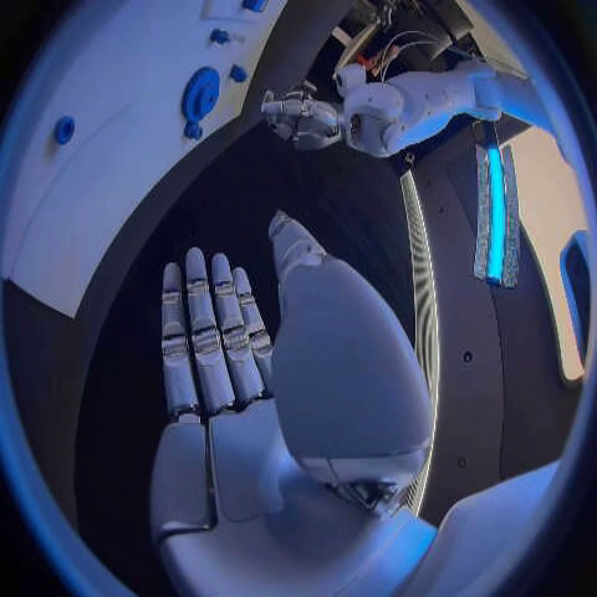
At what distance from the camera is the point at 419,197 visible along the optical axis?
1.594 m

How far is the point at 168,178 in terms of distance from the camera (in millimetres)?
199

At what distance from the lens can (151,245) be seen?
22.3cm

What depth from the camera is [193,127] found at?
156mm

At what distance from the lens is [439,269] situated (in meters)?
1.132

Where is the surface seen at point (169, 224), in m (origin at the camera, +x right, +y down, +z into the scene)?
(-0.228, -0.108, 0.249)

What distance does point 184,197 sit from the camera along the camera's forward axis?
10.66 inches

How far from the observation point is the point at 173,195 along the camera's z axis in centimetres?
24.0

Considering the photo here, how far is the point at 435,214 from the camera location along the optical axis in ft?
4.336

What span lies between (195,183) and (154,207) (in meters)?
0.119

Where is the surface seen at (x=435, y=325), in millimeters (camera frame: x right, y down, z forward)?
(1086, 167, 1000)

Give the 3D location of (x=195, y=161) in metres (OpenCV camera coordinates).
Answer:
(-0.188, -0.211, 0.250)

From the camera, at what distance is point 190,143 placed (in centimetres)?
18.7
